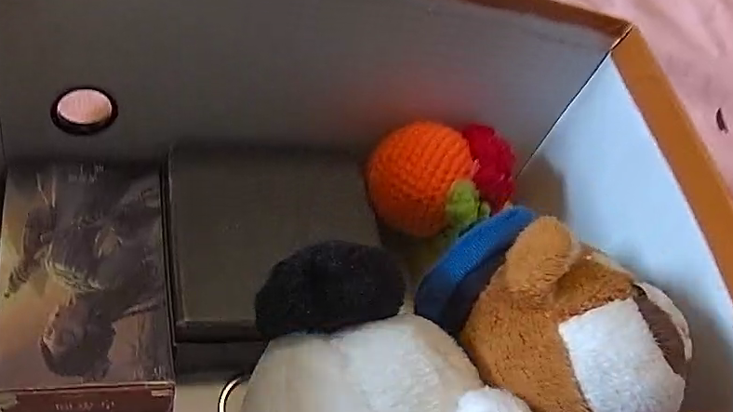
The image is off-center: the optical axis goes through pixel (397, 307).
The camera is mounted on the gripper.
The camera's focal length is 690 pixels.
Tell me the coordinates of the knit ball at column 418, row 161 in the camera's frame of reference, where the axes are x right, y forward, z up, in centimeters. 0.9, 23.6, 4.8
